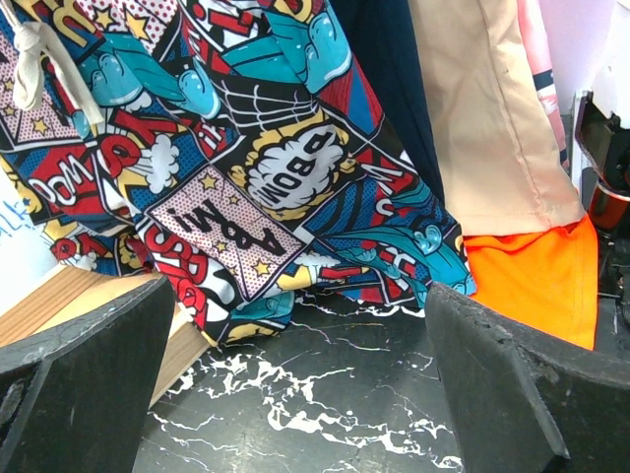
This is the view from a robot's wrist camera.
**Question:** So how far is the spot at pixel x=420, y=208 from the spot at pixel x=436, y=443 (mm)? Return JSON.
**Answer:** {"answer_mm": 208}

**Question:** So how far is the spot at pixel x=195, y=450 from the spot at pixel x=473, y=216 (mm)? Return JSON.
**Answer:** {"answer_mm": 364}

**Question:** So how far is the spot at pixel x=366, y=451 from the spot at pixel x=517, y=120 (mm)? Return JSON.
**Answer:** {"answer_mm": 338}

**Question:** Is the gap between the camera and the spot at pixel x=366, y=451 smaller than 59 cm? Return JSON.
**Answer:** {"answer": true}

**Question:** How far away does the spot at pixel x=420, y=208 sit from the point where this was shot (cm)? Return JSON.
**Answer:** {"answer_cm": 41.8}

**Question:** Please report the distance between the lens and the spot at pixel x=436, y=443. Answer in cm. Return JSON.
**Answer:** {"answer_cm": 33.8}

